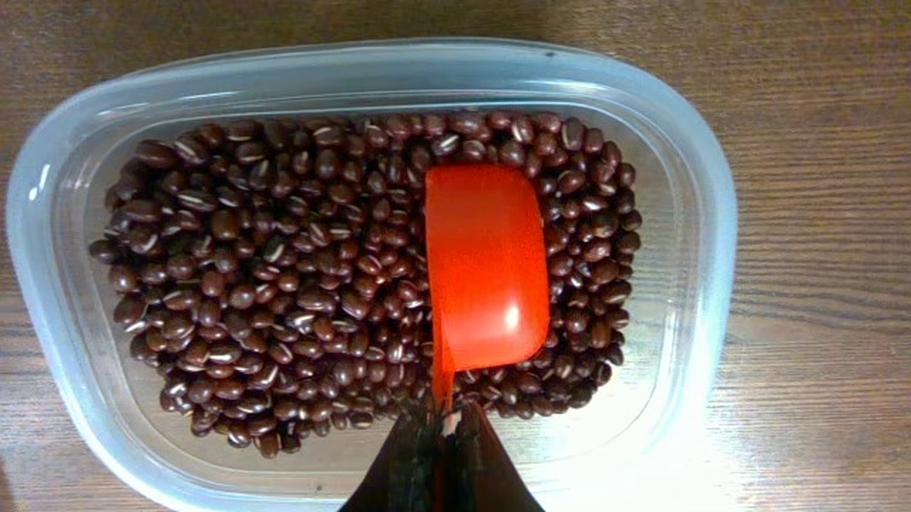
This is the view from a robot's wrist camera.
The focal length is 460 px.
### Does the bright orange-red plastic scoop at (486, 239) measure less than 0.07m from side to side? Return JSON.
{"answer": true}

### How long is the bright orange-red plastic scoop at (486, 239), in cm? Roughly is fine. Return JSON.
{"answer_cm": 5}

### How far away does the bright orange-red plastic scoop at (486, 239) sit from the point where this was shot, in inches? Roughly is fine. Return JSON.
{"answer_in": 5}

